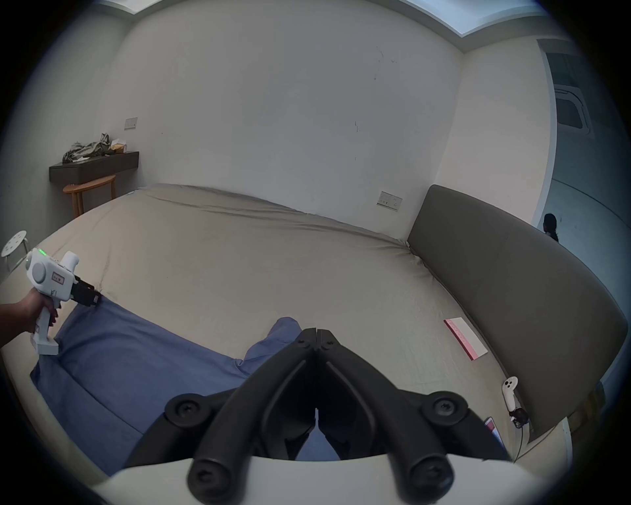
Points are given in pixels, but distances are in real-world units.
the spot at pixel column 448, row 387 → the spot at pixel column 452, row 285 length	628 millimeters
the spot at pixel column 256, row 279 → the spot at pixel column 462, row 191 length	1227 millimeters
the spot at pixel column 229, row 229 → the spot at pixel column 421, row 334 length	833 millimeters
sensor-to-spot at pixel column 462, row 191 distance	880 millimeters
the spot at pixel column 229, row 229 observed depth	742 millimeters
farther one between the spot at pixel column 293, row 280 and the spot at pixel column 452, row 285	the spot at pixel column 452, row 285
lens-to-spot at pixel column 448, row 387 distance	332 millimeters
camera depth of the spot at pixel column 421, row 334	506 millimeters
